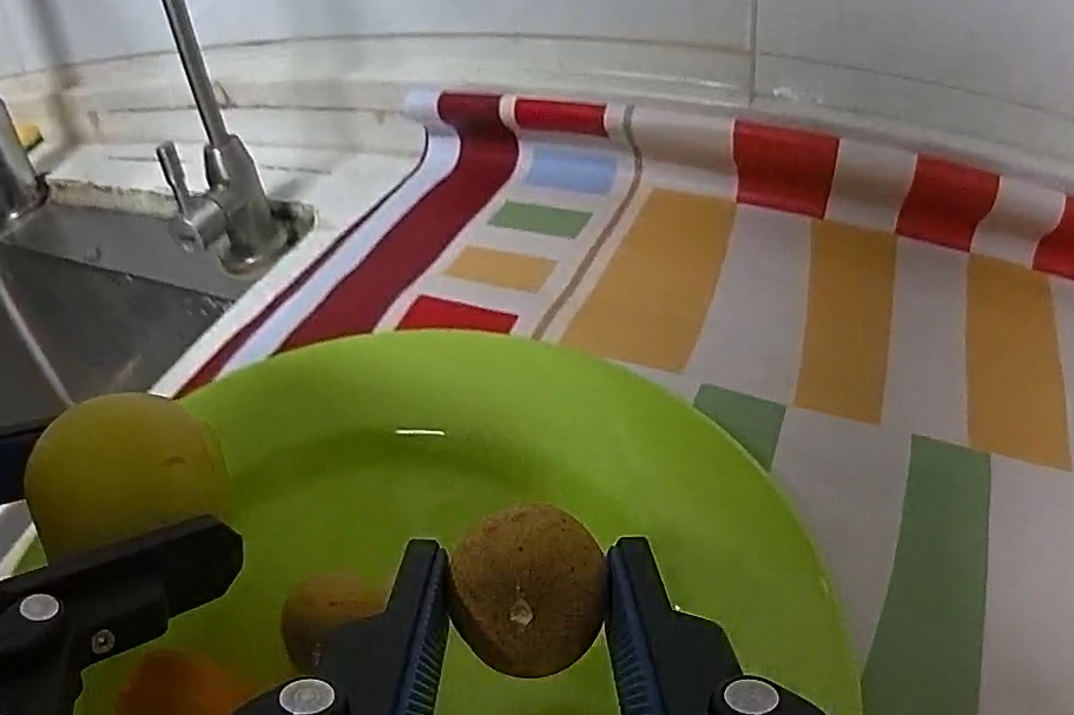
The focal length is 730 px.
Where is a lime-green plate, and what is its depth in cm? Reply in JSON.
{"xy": [705, 497], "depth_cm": 17.2}
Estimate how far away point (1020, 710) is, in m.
0.131
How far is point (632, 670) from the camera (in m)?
0.092
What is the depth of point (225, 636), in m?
0.169
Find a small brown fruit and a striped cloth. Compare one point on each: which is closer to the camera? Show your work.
Small brown fruit: at (525, 591), depth ≈ 11.0 cm
Striped cloth: at (906, 309), depth ≈ 23.8 cm
Depths: 11.0 < 23.8
Closer: small brown fruit
